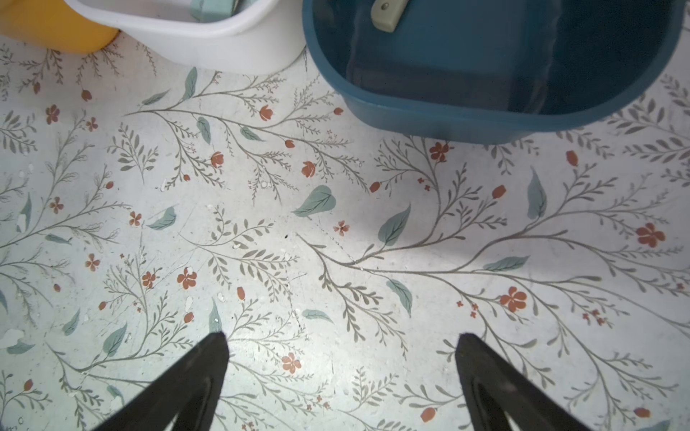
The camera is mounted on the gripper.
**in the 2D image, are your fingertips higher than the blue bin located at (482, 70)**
no

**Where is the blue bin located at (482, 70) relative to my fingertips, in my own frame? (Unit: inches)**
3.8 in to the right, 3.7 in up, 5.2 in forward

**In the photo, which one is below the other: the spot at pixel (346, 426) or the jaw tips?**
the spot at pixel (346, 426)

